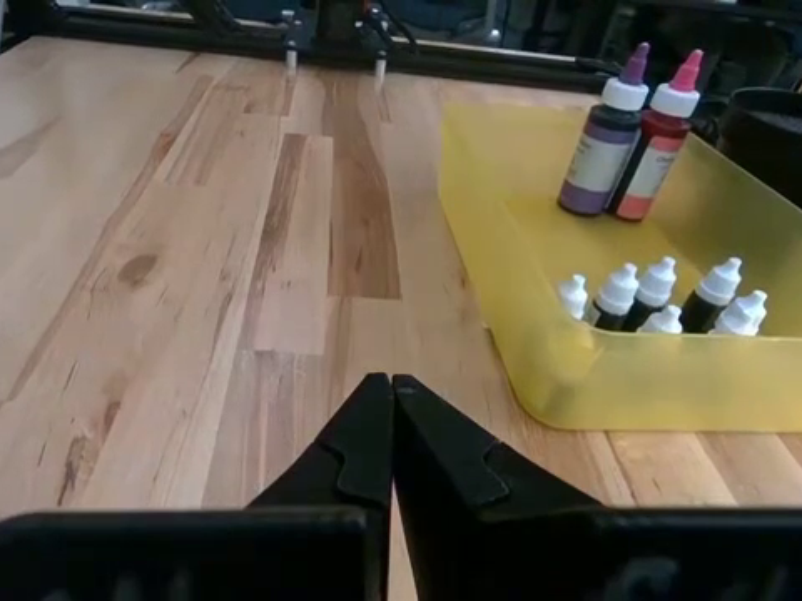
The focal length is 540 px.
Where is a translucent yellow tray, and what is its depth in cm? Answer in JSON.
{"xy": [598, 381], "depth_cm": 22.8}
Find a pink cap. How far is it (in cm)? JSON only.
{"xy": [685, 77], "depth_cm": 36.8}
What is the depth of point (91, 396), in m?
0.24
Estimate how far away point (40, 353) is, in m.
0.26
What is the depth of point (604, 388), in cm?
23.1
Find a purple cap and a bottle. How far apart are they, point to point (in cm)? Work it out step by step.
Purple cap: at (637, 64), depth ≈ 35.8 cm
Bottle: at (614, 119), depth ≈ 37.2 cm
Gap across the image ≈ 3.4 cm
Depth gap = 37.2 - 35.8 = 1.4 cm
Distance = √(gap across the image² + depth gap²) = √(3.4² + 1.4²) = 3.7 cm
